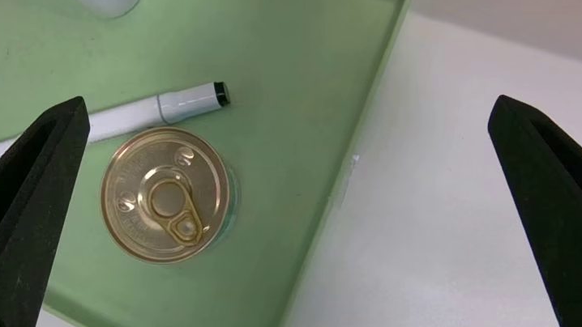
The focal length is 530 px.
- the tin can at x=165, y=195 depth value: 0.255 m.
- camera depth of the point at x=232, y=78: 0.295 m.
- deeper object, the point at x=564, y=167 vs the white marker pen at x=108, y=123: The white marker pen at x=108, y=123.
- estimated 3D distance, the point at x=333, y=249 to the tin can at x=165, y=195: 0.091 m.
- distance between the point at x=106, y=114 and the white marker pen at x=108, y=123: 0.005 m.
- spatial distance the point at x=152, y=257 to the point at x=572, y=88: 0.227 m.
